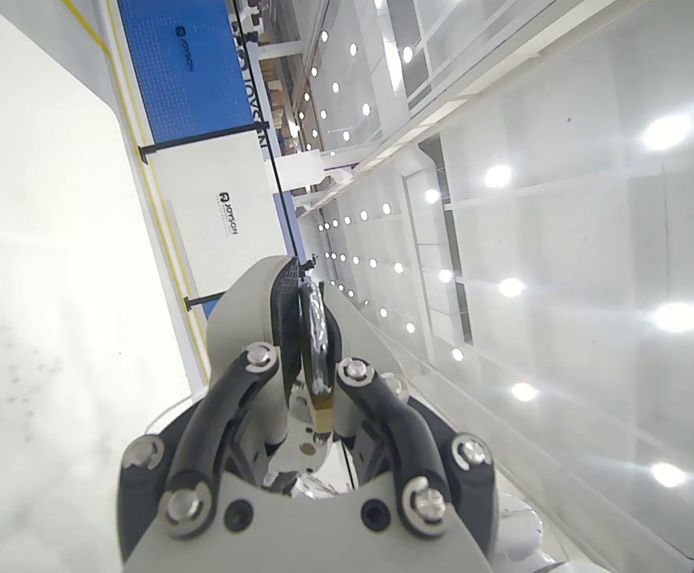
- camera proximity the point at [648, 185] vs the point at [634, 508]: the point at [648, 185]
- measured depth of the point at [391, 89]: 5.2 m
- depth reading for the point at [550, 151]: 3.8 m
- nearest pick (the point at [554, 414], the point at [65, 405]): the point at [65, 405]
- camera depth of the point at [587, 95]: 3.3 m
